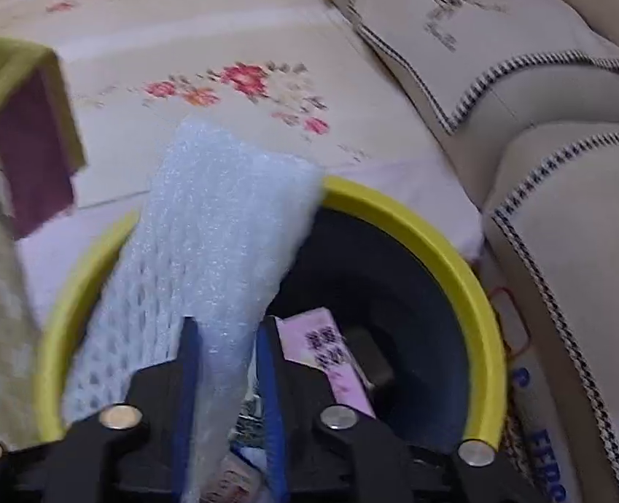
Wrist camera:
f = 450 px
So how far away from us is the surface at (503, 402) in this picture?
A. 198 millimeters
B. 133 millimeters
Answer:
A
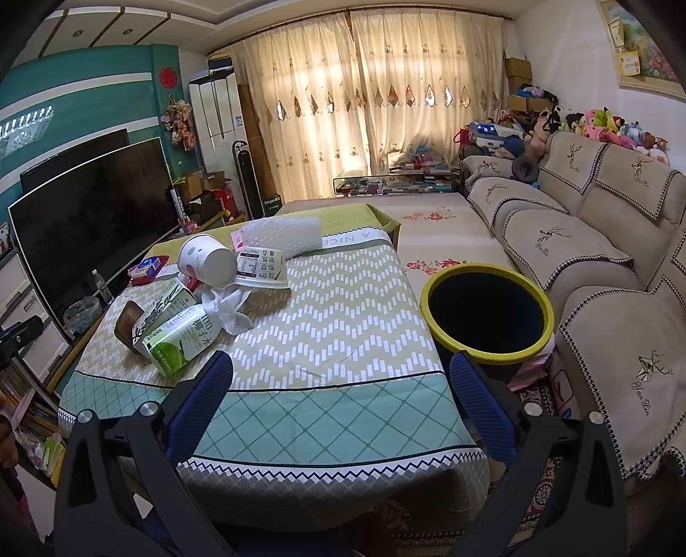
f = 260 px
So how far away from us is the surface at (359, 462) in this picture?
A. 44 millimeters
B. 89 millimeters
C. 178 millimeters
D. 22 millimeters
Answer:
C
